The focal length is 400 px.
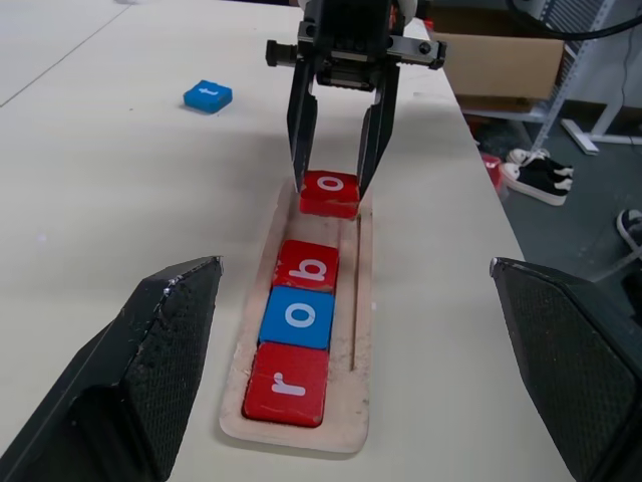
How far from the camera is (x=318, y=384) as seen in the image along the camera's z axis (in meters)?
0.163

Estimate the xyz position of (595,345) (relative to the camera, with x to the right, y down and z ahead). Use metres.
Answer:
(0.046, 0.017, 0.066)

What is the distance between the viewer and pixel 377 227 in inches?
9.73

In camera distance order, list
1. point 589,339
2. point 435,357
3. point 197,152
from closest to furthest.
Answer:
1. point 589,339
2. point 435,357
3. point 197,152

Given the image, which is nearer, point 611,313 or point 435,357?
point 611,313

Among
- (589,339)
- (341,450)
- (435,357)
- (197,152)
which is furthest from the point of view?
(197,152)

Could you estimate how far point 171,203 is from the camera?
246mm

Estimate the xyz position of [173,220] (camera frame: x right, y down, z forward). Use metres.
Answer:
(-0.089, -0.014, 0.236)

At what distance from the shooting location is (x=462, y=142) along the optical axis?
1.097ft

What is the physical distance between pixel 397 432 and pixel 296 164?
139 millimetres

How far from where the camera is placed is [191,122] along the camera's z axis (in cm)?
31.9

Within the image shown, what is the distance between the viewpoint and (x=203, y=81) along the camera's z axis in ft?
1.128

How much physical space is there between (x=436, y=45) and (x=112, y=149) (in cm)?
22.8

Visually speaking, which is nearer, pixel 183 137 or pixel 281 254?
pixel 281 254

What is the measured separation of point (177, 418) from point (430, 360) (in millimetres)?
138

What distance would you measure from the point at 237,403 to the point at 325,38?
0.173 m

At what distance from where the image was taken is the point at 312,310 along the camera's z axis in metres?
0.188

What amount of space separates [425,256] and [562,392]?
16.1 cm

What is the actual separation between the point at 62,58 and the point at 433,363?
442 millimetres

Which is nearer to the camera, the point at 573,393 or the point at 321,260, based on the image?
the point at 573,393

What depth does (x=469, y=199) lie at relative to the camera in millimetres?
277

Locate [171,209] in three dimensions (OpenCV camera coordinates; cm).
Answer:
(-9.3, -2.2, 24.3)

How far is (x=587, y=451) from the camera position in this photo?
0.068 m
